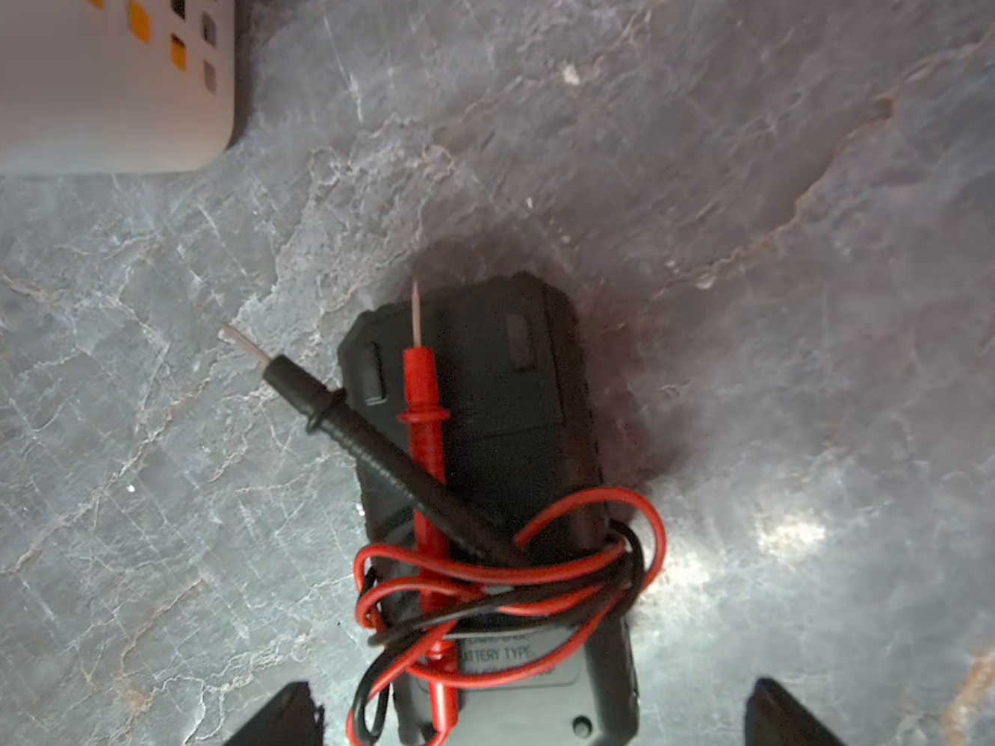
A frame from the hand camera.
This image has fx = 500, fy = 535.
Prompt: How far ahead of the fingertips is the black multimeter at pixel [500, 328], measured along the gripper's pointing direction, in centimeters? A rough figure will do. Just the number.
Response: 6

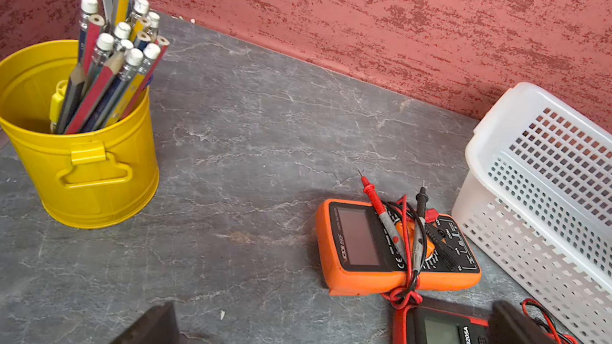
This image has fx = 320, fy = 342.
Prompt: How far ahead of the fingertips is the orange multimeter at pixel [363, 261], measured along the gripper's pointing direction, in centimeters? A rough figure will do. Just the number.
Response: 14

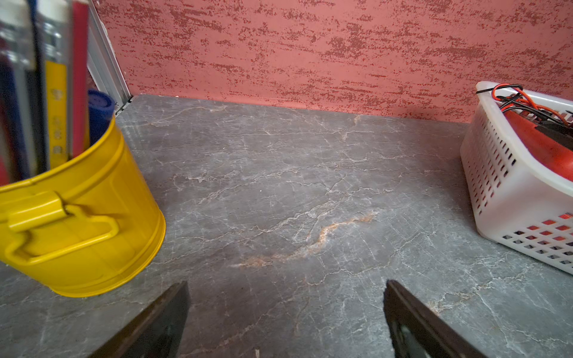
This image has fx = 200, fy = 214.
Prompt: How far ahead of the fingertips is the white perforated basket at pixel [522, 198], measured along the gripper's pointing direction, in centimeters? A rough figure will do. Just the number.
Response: 10

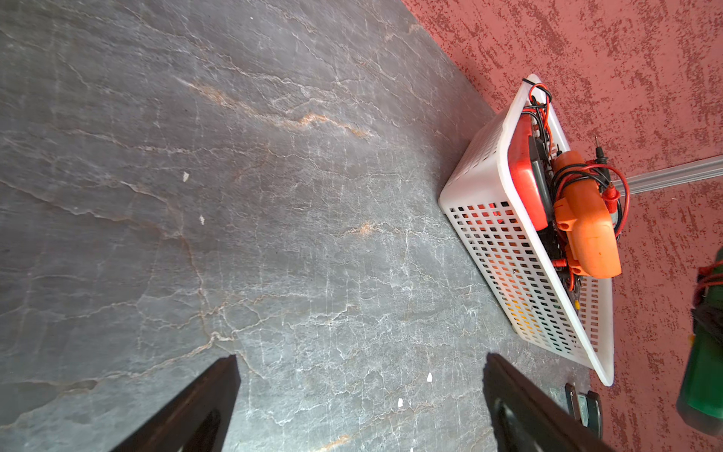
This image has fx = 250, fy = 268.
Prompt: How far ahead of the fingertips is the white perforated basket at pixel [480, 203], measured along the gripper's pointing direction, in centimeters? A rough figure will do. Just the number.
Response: 20

